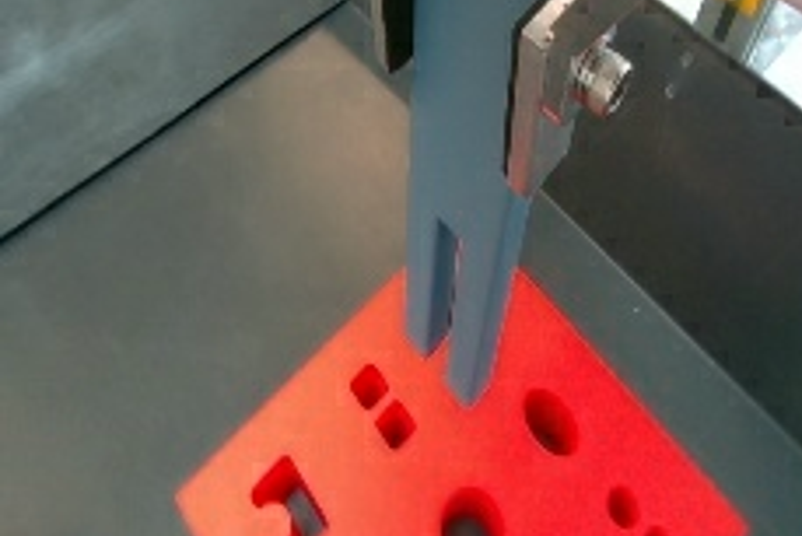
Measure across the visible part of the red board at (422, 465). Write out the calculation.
Real size ~ 28.0 cm
Edge pixels: (208, 465), (691, 465)
Apparent size = 691 - 208 = 483 px
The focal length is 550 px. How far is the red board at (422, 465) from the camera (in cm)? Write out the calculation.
Distance = focal length * real size / apparent size = 550 * 28.0 / 483 = 31.9 cm
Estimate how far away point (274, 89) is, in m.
0.510
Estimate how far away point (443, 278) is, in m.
0.201
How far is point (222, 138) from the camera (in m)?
0.479
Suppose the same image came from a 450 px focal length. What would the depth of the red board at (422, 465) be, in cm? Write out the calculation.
Distance = focal length * real size / apparent size = 450 * 28.0 / 483 = 26.1 cm
